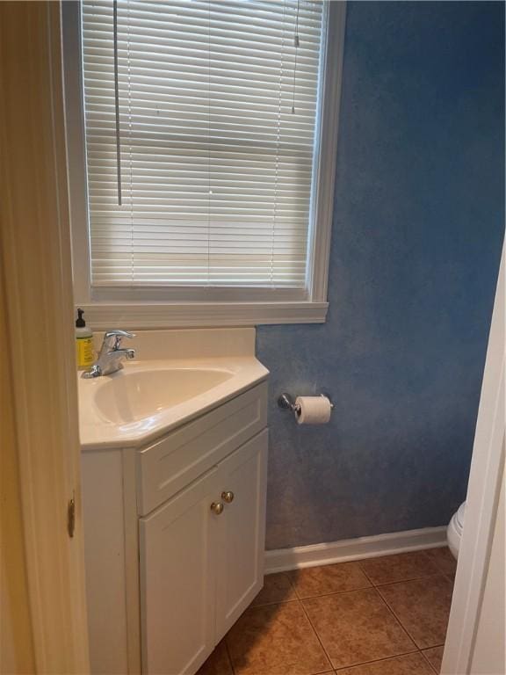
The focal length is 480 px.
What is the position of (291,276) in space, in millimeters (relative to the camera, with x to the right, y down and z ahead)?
(142, -226, 1787)

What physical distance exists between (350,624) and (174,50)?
200 centimetres

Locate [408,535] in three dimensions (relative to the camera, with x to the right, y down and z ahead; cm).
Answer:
(69, 87, 213)

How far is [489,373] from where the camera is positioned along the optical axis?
0.94 metres

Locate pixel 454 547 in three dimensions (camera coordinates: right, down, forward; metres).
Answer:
(0.62, 0.64, 1.48)

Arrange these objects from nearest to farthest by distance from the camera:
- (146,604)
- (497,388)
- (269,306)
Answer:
(497,388) < (146,604) < (269,306)

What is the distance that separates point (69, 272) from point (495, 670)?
103 cm

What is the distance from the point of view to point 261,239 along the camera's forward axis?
5.67 ft

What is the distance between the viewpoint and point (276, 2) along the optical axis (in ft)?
5.07

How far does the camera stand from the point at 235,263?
1718 mm

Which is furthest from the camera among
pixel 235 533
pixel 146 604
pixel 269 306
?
pixel 269 306

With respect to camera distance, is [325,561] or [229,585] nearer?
[229,585]

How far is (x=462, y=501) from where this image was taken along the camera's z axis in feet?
7.08

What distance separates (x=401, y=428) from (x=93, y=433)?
1381mm

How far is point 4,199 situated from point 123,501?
2.41 ft

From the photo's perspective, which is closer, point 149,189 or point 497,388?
point 497,388

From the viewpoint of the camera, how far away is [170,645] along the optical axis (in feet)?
4.09

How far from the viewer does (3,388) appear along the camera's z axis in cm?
55

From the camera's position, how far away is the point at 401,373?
1.95 m

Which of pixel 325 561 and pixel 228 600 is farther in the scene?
pixel 325 561

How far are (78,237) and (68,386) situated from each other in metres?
1.02

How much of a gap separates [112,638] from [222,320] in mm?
977

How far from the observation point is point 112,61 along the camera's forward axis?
1437mm
